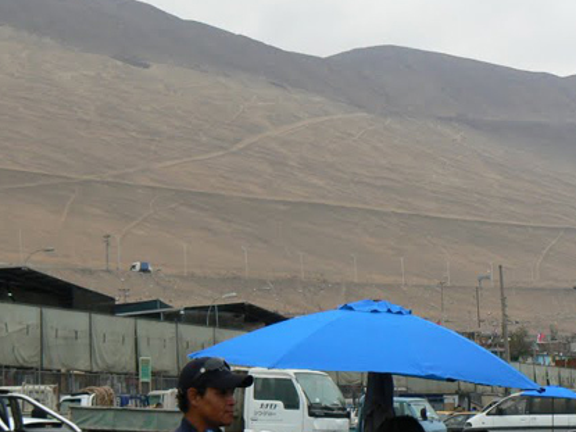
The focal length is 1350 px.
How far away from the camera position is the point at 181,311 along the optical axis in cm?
5882

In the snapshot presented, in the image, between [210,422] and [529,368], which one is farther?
[529,368]

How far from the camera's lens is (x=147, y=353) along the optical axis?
4422 cm

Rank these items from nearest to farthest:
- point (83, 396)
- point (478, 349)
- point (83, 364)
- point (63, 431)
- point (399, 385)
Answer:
point (478, 349) → point (63, 431) → point (83, 396) → point (83, 364) → point (399, 385)

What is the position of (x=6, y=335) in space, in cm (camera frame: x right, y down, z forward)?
(-817, 346, 3892)

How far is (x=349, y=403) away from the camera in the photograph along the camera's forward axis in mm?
47305

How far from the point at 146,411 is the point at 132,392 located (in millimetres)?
18734

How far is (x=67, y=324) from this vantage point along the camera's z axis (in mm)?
41763

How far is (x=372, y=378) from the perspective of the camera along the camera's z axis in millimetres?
10423

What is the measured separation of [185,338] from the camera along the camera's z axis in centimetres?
4587

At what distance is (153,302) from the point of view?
59412mm

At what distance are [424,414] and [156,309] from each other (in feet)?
91.9

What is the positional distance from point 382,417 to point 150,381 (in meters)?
30.5

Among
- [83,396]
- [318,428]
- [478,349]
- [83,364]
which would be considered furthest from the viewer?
[83,364]

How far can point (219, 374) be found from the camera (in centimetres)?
561

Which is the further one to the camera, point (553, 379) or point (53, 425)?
point (553, 379)

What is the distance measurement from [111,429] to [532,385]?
53.9 ft

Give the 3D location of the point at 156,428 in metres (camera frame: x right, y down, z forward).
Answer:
(-2.38, 3.84, 24.33)

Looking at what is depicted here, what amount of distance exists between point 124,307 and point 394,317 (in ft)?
172

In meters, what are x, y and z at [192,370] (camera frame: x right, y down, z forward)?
(-0.40, 0.65, 5.65)

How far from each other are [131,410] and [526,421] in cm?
1413

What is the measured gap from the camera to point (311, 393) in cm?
2517

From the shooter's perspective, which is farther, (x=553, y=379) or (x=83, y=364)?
(x=553, y=379)
